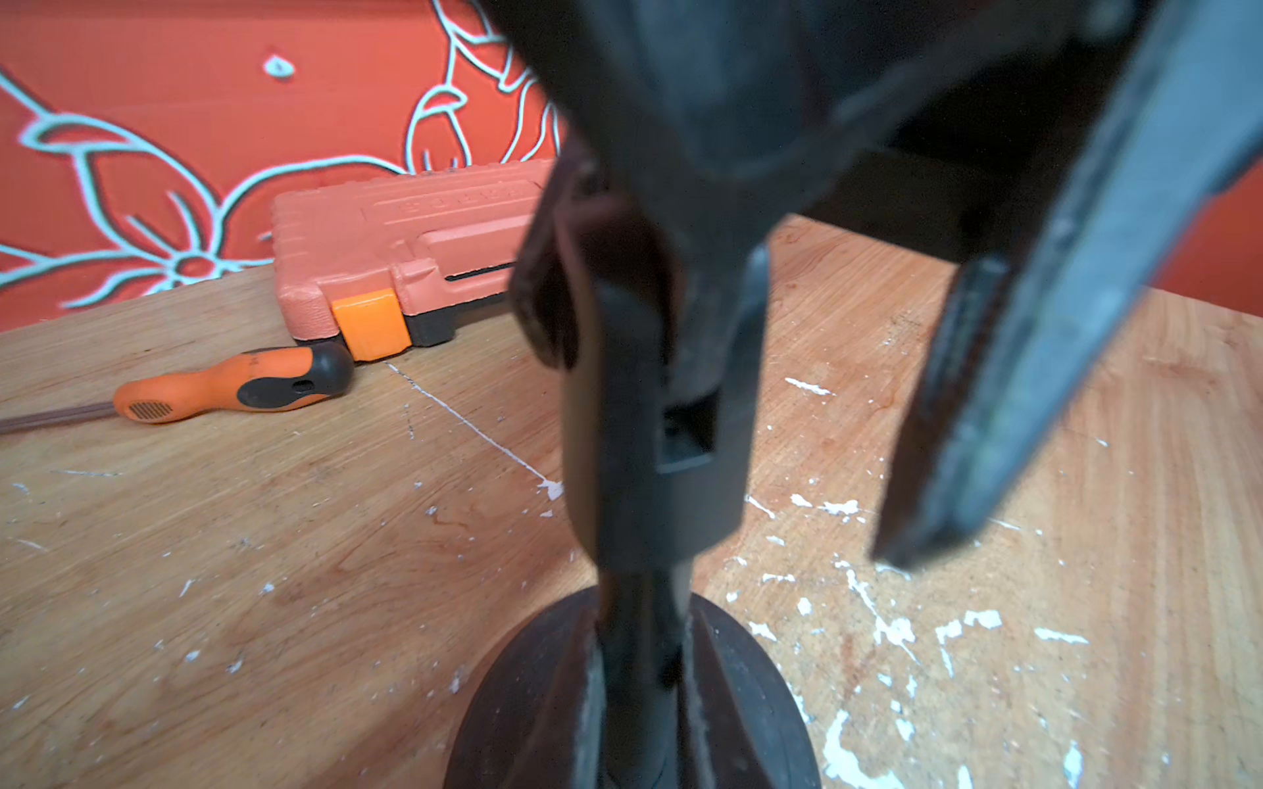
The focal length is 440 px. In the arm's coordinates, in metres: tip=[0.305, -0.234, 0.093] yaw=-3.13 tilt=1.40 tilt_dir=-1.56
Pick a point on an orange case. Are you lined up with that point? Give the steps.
Orange case: pixel (410, 232)
Where the gripper would land, going straight down: (634, 762)
Gap right in the picture ≈ -0.162 m
Gap up in the picture ≈ 0.266 m
Picture right, in the arm's axes = (cos(yaw), sin(yaw)) = (cos(-3.13), sin(-3.13)) = (-1.000, -0.012)
Picture up, in the arm's axes = (-sin(yaw), cos(yaw)) = (0.012, -1.000)
Move = gap right * picture right + gap up * picture up = -0.162 * (-1.000, -0.012) + 0.266 * (0.012, -1.000) = (0.165, -0.264) m
Goal = tip + move = (0.305, -0.234) + (0.165, -0.264) = (0.470, -0.498) m
Distance to move = sqrt(0.165^2 + (-0.264)^2) = 0.311 m
Lined up (within 0.02 m)? 0.311 >= 0.02, so no
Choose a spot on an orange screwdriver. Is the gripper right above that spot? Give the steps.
Orange screwdriver: pixel (226, 390)
Where the gripper would land, going straight down: (634, 762)
Gap right in the picture ≈ -0.224 m
Gap up in the picture ≈ 0.145 m
Picture right, in the arm's axes = (cos(yaw), sin(yaw)) = (cos(-3.13), sin(-3.13)) = (-1.000, -0.012)
Picture up, in the arm's axes = (-sin(yaw), cos(yaw)) = (0.012, -1.000)
Move = gap right * picture right + gap up * picture up = -0.224 * (-1.000, -0.012) + 0.145 * (0.012, -1.000) = (0.226, -0.142) m
Goal = tip + move = (0.305, -0.234) + (0.226, -0.142) = (0.531, -0.376) m
Distance to move = sqrt(0.226^2 + (-0.142)^2) = 0.267 m
Lined up (within 0.02 m)? 0.267 >= 0.02, so no
